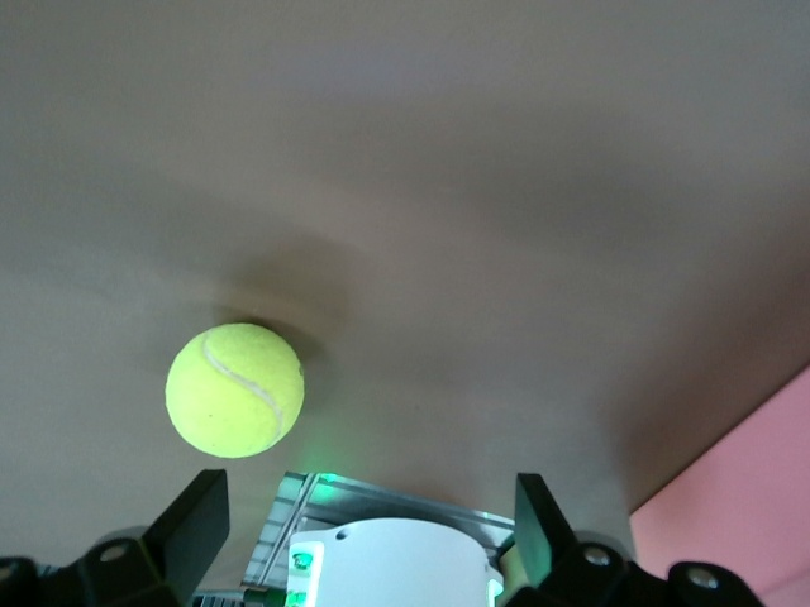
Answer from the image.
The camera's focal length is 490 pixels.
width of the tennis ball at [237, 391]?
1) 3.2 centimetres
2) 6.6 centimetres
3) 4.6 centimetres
2

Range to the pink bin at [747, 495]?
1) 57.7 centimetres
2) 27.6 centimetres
2

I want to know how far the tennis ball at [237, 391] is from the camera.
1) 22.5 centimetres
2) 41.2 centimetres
1

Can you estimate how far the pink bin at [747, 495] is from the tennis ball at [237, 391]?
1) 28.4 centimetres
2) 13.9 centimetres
1

